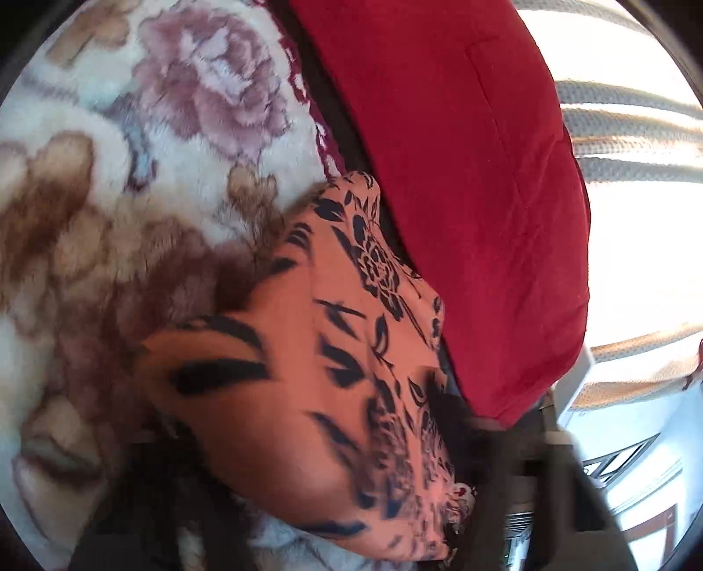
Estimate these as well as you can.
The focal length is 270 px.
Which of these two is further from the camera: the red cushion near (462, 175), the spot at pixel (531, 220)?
The spot at pixel (531, 220)
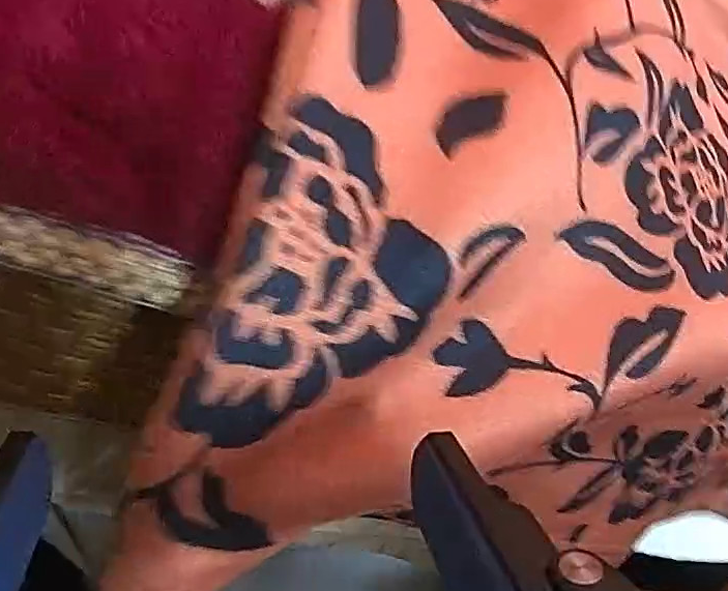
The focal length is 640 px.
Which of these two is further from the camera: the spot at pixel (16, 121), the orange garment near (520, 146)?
The orange garment near (520, 146)
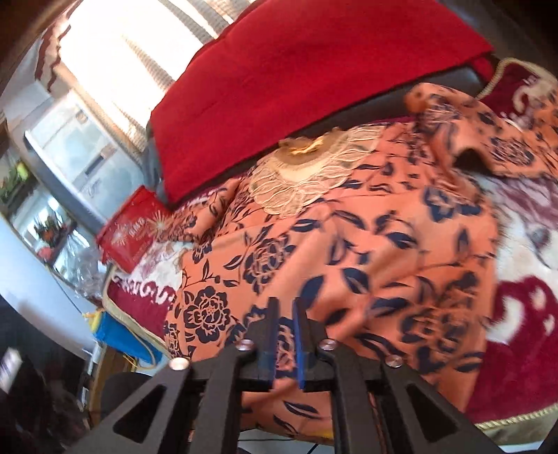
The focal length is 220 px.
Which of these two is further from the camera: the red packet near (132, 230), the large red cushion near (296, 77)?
The red packet
